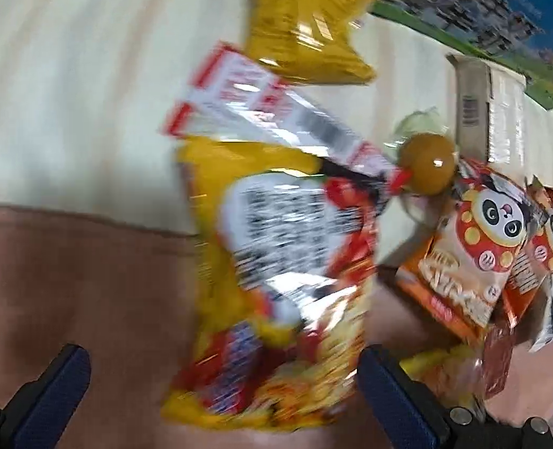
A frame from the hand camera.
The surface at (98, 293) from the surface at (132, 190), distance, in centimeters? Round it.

6 cm.

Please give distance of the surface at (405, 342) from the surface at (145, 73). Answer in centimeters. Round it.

24 cm.

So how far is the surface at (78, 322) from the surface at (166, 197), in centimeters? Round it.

9 cm.

